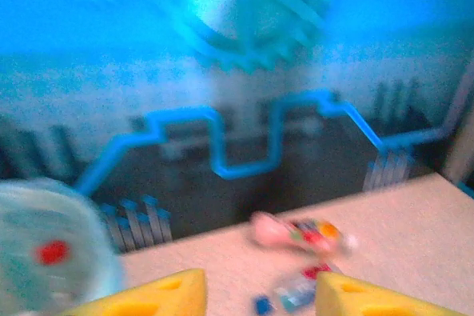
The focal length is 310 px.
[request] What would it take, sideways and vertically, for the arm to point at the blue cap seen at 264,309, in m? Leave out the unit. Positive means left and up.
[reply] -0.007, -0.351
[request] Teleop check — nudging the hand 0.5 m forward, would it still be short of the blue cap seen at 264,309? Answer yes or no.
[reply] No
